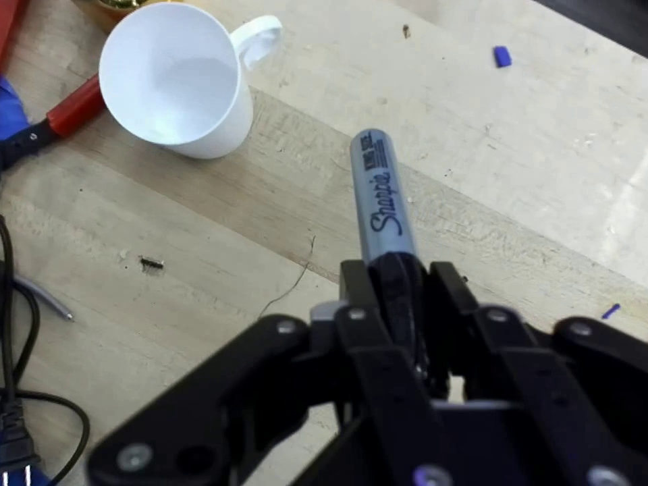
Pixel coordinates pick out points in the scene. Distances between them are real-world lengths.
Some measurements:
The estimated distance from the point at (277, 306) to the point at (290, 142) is 0.111 m.
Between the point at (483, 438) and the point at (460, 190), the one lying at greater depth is the point at (460, 190).
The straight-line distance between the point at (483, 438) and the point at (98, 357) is 0.309 m.
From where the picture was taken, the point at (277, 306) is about 0.336 m away.
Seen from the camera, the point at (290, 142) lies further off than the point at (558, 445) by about 0.258 m.
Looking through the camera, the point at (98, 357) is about 0.335 m away.
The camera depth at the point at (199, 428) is 0.087 m.
